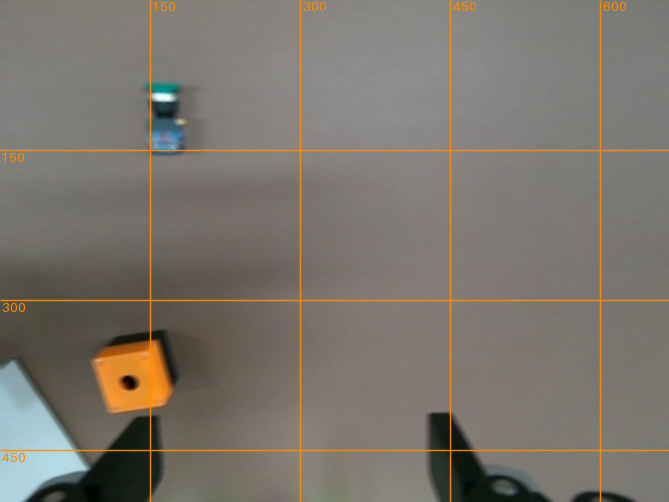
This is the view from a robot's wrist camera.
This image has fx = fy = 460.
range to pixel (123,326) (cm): 61.0
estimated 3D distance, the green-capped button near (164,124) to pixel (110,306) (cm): 25.7
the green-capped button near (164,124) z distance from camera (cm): 51.9
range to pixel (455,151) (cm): 56.8
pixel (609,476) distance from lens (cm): 70.7
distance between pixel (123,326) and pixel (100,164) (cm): 21.6
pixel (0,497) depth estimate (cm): 50.5
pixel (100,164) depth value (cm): 55.4
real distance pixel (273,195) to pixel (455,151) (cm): 23.3
